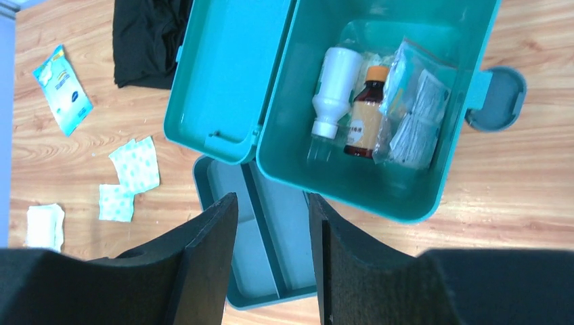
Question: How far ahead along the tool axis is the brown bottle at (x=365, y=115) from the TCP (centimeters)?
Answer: 15.4 cm.

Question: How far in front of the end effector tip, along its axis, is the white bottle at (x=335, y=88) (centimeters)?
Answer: 18.8 cm.

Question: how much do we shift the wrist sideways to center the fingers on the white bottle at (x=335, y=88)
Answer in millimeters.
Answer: 62 mm to the right.

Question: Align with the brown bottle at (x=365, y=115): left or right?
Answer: Right.

